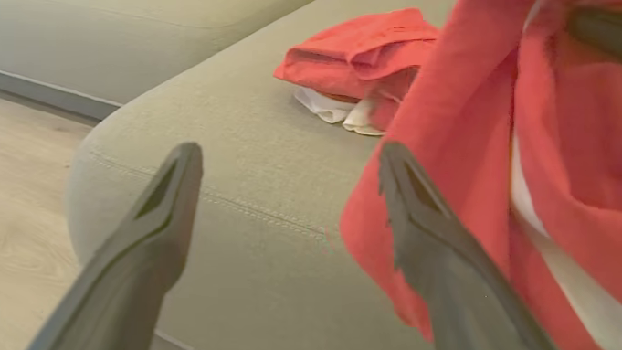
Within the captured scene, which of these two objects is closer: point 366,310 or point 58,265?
point 366,310

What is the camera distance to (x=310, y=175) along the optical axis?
1.499ft

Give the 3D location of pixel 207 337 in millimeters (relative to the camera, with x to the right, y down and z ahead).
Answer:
(-121, 186, 550)

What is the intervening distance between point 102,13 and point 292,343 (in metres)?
0.875

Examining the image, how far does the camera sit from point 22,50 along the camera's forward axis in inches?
44.99

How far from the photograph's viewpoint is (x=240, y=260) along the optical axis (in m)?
0.466

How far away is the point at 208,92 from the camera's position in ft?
1.903

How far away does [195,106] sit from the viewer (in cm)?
55.6

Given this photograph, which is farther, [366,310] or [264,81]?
[264,81]

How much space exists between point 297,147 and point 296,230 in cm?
9.3

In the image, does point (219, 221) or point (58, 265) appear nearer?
point (219, 221)

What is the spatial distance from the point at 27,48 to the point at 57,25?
159mm

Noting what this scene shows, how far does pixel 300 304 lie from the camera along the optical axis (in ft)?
1.492

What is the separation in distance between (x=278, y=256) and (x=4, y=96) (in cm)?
133.7

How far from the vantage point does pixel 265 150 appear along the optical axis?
0.484 m

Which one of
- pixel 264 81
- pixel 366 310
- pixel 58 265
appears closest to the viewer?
pixel 366 310

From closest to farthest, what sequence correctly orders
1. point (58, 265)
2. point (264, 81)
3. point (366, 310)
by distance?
1. point (366, 310)
2. point (264, 81)
3. point (58, 265)

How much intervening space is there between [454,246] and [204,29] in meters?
0.911

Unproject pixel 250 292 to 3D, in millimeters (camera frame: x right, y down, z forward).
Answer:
(-63, 118, 477)

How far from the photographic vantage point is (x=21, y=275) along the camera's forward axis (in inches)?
31.66

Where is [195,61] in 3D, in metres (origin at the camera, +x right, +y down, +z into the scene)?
(-0.251, -0.244, 0.933)

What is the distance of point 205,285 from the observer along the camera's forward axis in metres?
0.503

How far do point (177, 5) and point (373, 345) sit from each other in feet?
2.750
